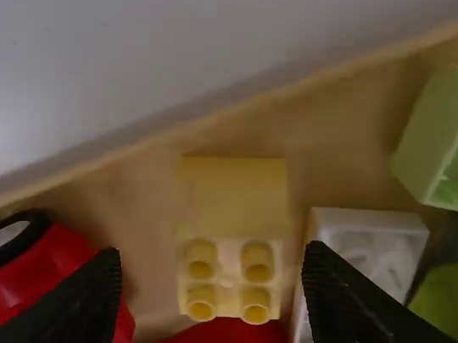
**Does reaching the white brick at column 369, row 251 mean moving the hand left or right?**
Right, as far as I can tell.

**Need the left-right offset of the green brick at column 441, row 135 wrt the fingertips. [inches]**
2.2 inches to the right.

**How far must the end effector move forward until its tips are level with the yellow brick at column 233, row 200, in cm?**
The yellow brick at column 233, row 200: 1.2 centimeters.

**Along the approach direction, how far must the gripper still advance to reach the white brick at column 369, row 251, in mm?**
Around 9 millimeters forward.

